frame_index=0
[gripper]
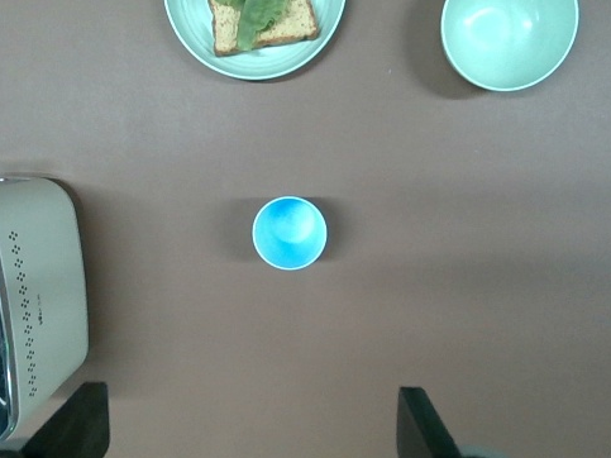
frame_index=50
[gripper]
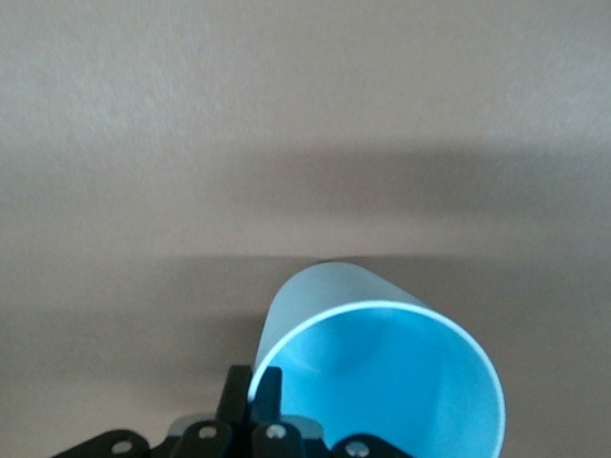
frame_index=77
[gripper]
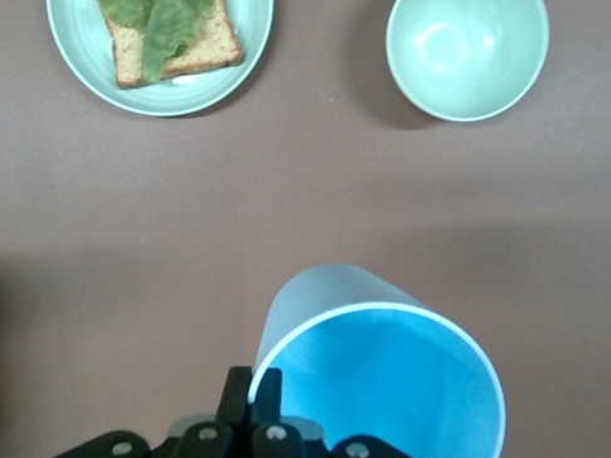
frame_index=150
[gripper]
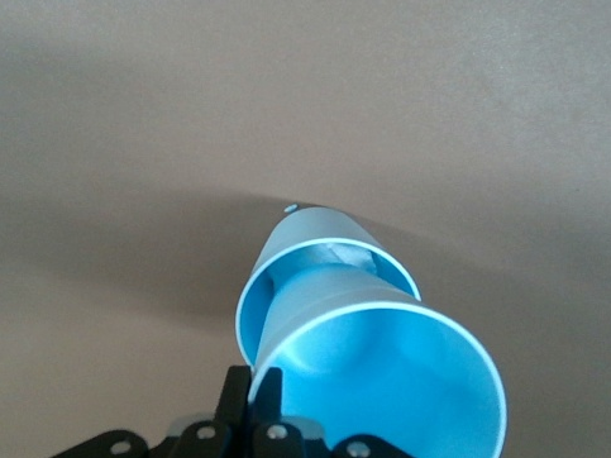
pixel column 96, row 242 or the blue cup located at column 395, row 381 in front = The blue cup located at column 395, row 381
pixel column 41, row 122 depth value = 24.7 cm
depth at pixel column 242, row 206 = 26.5 cm
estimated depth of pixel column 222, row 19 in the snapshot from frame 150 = 23.5 cm
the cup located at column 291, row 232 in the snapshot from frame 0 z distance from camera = 58.3 cm
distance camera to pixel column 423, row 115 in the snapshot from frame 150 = 25.3 cm
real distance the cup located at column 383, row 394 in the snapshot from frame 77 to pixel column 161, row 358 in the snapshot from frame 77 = 35.2 cm
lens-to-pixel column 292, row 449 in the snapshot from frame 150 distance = 11.0 cm
